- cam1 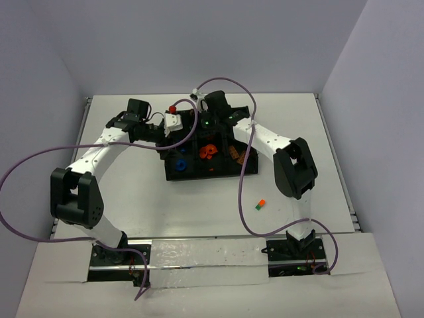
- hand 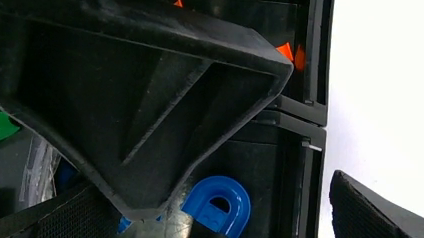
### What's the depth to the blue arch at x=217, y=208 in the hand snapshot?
286 mm

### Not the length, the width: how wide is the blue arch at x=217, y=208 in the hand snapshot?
48 mm

